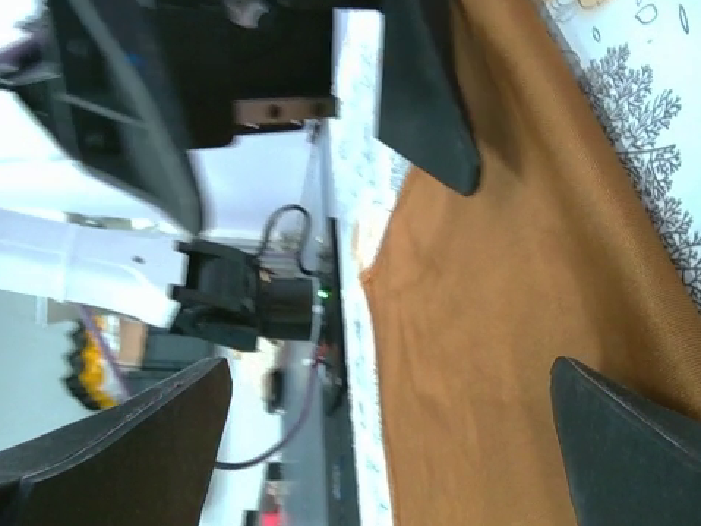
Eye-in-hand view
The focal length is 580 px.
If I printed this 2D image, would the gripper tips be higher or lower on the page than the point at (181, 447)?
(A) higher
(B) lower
(A) higher
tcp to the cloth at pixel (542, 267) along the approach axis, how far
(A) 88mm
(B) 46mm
(B) 46mm
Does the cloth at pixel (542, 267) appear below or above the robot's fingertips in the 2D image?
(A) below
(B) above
(B) above
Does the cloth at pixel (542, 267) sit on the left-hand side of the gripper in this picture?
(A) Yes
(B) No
(B) No
